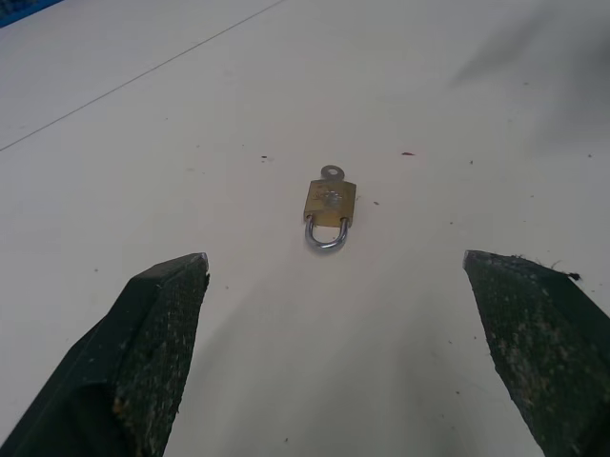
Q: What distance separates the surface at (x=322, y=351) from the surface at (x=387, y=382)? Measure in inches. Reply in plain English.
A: Between the surface at (x=322, y=351) and the surface at (x=387, y=382), the distance is 1.0 in.
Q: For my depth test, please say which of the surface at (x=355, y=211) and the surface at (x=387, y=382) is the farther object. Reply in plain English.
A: As for the surface at (x=355, y=211) and the surface at (x=387, y=382), the farther away is the surface at (x=355, y=211).
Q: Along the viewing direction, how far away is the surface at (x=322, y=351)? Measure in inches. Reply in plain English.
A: The estimated depth of the surface at (x=322, y=351) from the camera is 5.5 in.
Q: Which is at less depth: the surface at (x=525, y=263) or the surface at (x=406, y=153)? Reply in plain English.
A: Between the surface at (x=525, y=263) and the surface at (x=406, y=153), the one that comes first in depth is the surface at (x=525, y=263).
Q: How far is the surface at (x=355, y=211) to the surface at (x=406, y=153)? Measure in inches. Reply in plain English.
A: A string stretched from the surface at (x=355, y=211) to the surface at (x=406, y=153) would measure 2.0 in.
